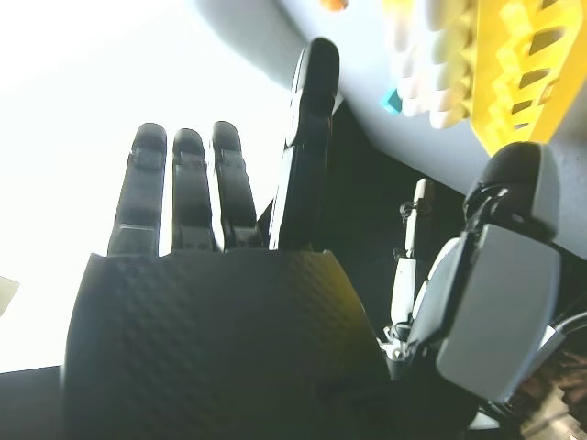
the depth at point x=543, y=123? 239mm
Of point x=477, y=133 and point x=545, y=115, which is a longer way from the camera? point x=477, y=133
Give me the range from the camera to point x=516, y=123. 284mm
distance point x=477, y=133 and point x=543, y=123 137mm
